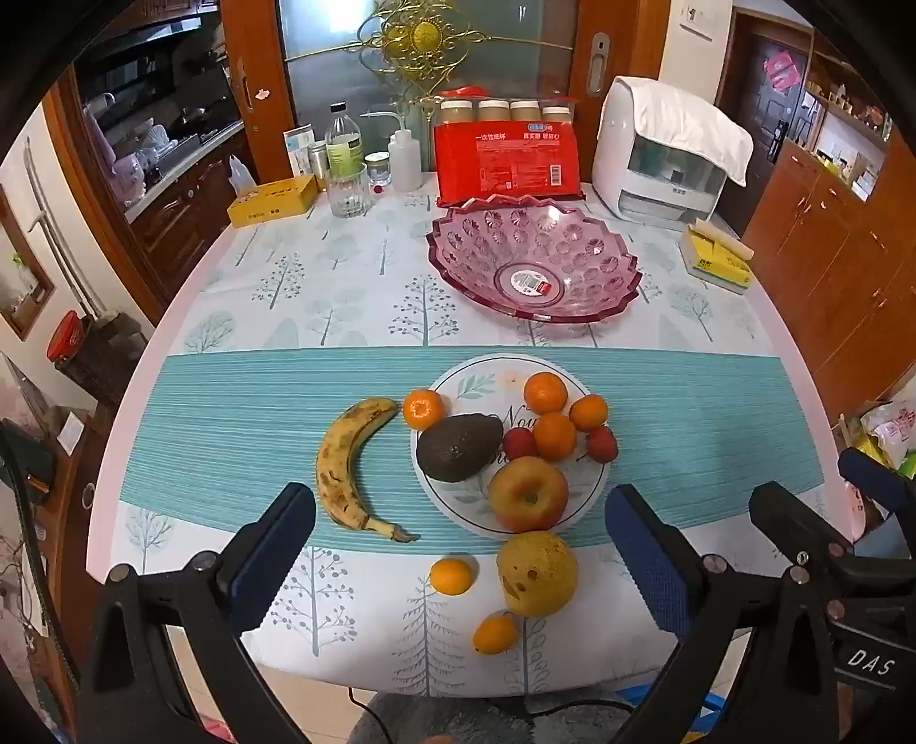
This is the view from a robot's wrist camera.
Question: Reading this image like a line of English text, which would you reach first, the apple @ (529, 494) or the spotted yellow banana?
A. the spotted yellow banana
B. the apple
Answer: A.

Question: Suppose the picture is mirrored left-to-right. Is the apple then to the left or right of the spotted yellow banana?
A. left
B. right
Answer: A.

